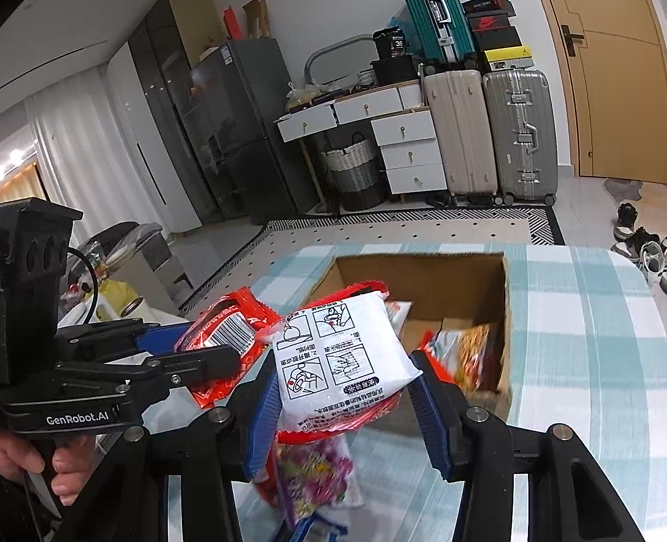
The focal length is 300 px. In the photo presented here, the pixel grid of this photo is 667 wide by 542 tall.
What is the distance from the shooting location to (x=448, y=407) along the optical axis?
0.239 ft

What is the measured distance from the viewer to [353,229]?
5.711ft

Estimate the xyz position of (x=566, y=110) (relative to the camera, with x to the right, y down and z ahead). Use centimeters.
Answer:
(146.6, -105.8, 127.5)

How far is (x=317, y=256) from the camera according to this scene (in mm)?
609

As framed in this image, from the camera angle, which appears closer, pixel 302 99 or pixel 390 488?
pixel 390 488

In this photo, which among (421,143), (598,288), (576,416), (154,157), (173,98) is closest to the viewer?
(576,416)

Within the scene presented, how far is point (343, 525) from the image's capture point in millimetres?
168

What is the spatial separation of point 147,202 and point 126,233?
1.558 m

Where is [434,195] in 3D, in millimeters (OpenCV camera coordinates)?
(594, -456, 1680)

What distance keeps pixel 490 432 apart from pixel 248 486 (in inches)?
11.32

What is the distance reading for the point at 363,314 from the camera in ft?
0.359

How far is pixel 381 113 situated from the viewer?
149.6 cm

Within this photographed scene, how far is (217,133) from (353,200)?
1.217m

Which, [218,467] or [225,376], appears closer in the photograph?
[218,467]

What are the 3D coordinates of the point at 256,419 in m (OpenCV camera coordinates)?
(-0.021, 0.040, 0.073)

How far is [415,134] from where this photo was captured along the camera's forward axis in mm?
1478

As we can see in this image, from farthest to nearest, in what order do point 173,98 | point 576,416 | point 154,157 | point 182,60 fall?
1. point 154,157
2. point 173,98
3. point 182,60
4. point 576,416

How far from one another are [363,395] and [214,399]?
93 millimetres

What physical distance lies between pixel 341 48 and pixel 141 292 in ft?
6.325

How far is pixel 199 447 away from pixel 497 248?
0.488m

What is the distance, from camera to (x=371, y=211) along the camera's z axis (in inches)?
74.23

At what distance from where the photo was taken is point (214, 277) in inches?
74.66

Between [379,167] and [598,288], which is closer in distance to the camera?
[598,288]
